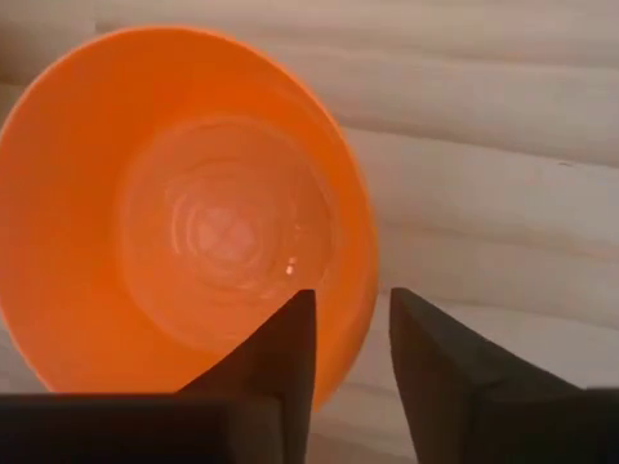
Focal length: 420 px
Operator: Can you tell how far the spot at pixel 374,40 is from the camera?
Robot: ~14 cm
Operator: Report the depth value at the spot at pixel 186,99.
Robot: ~14 cm
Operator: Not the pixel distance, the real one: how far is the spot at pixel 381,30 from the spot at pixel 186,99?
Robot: ~7 cm
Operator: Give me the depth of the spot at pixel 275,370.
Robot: ~6 cm
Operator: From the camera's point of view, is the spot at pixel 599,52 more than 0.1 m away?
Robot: yes
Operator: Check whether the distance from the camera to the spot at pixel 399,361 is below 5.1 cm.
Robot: no
